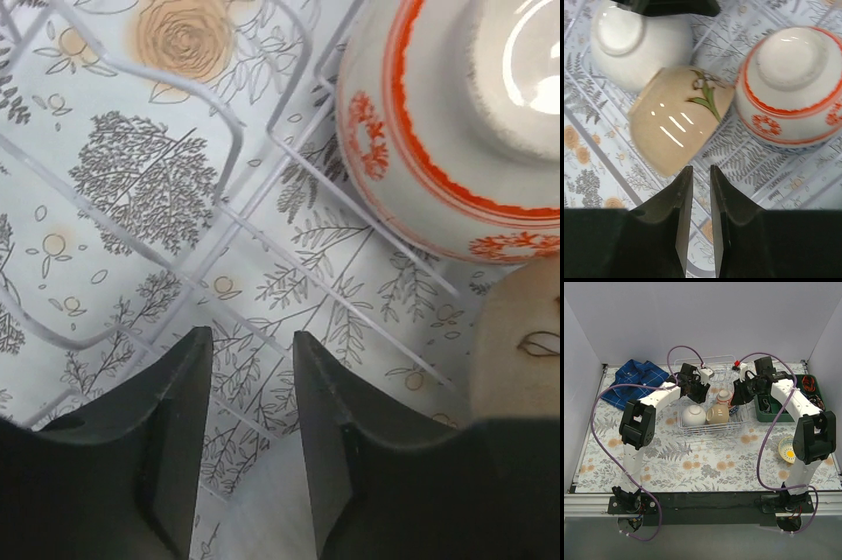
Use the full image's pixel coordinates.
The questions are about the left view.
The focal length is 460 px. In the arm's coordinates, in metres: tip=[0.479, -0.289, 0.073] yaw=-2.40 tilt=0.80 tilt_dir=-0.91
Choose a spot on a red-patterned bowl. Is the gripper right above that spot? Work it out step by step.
Red-patterned bowl: at (498, 140)
Spot straight below the gripper: (243, 317)
Gap right in the picture ≈ 0.056 m
Gap up in the picture ≈ 0.055 m
Picture right, in the arm's axes = (cos(yaw), sin(yaw)) = (cos(-2.40), sin(-2.40)) = (-0.737, -0.675)
Picture up, in the arm's axes = (-sin(yaw), cos(yaw)) = (0.675, -0.737)
Move = gap right · picture right + gap up · picture up = 0.056 · (-0.737, -0.675) + 0.055 · (0.675, -0.737) = (-0.004, -0.078) m
Goal = tip + move = (0.479, -0.289) + (-0.004, -0.078) = (0.475, -0.367) m
Length of the move = √((-0.004)² + (-0.078)²) = 0.078 m
Lined up (within 0.02 m)? 0.078 ≥ 0.02, so no
